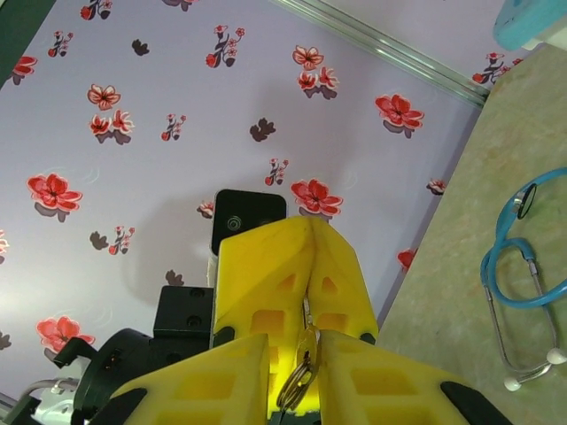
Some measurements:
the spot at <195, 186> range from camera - 29.3 inches
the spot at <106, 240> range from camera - 28.4 inches
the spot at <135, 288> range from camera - 28.2 inches
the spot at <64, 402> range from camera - 12.8 inches
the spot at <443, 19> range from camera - 25.9 inches
